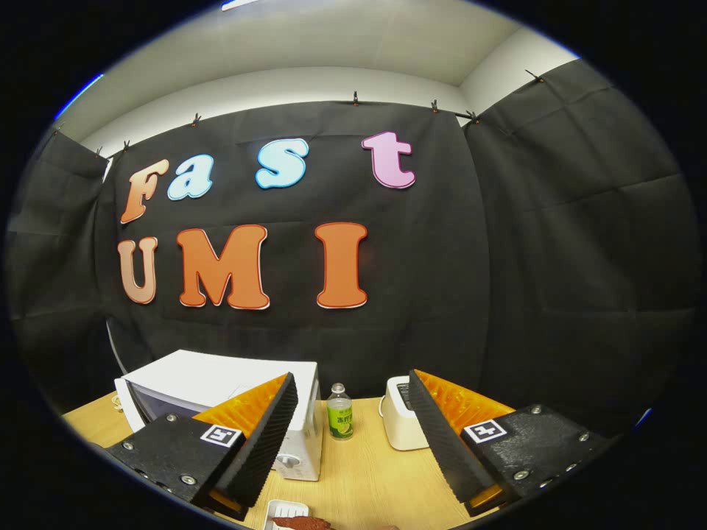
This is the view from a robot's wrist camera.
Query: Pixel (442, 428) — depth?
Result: 71 mm
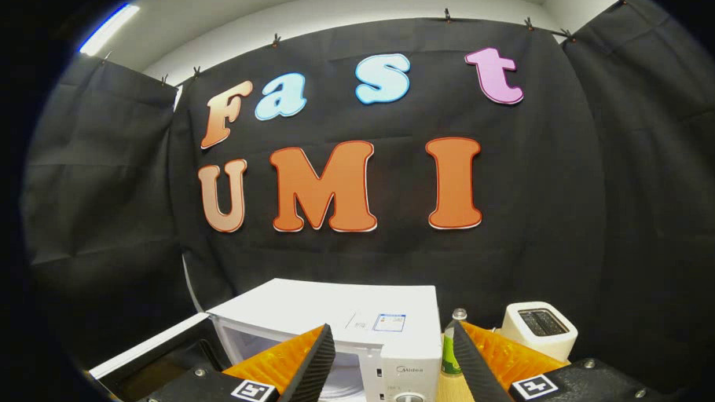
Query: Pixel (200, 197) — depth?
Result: 882 mm
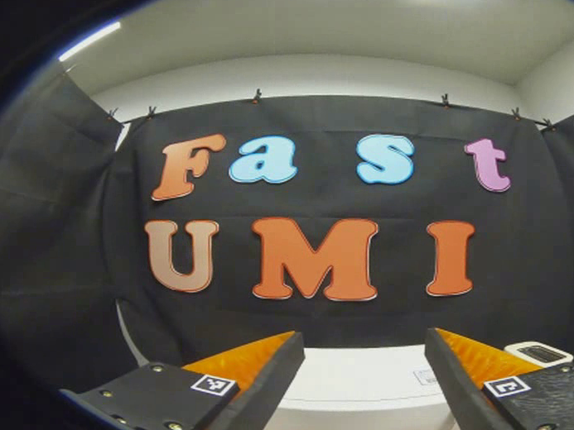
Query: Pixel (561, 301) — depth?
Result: 572 mm
